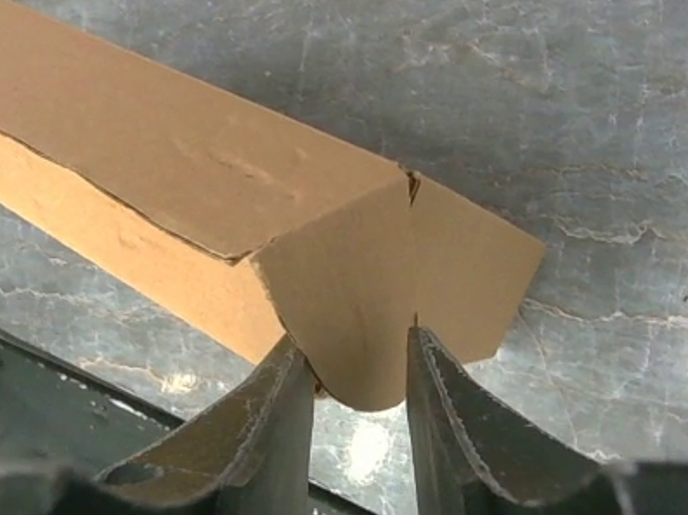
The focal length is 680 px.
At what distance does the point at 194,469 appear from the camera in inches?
2.98

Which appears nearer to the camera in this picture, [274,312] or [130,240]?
[274,312]

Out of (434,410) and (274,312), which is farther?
(274,312)

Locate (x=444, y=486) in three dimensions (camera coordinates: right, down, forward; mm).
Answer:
(12, 27, 80)

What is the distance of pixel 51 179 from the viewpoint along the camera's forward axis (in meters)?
0.190

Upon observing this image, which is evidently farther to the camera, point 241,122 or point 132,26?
point 132,26

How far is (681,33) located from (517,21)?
7.7 centimetres

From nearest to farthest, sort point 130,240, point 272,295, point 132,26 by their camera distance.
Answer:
1. point 272,295
2. point 130,240
3. point 132,26

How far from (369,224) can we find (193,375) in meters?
0.289

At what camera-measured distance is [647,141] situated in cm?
30.7

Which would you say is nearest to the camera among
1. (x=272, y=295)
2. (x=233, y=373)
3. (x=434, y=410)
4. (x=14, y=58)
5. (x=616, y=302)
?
(x=434, y=410)

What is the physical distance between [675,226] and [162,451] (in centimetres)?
28.2

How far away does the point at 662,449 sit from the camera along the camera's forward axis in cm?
30.7

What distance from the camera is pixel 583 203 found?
32.0 cm

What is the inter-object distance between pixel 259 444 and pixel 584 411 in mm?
273

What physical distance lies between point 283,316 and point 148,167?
57mm

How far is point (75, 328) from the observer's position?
0.465 metres

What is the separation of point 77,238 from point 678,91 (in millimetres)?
261

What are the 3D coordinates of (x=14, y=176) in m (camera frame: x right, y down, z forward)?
(-0.099, -0.025, 0.206)

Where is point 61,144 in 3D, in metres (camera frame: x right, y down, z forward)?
(-0.077, -0.031, 0.187)

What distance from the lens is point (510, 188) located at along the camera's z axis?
1.103 feet

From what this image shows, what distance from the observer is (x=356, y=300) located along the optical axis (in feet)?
0.546

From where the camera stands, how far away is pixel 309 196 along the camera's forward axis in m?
0.160
